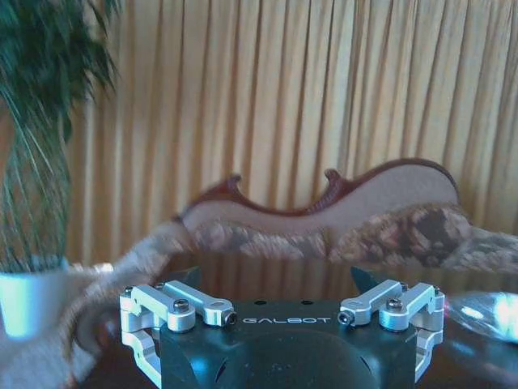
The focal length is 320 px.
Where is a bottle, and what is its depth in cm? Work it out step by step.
Position in the image: (486, 311)
Edge pixels: (481, 292), (481, 335)
Apparent size = 335 - 292 = 43 px
True size ~ 5.8 cm
Depth = focal length * true size / apparent size = 320 * 5.8 / 43 = 43.2 cm
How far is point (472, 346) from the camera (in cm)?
40.4
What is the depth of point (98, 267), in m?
2.31
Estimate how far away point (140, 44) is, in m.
2.15
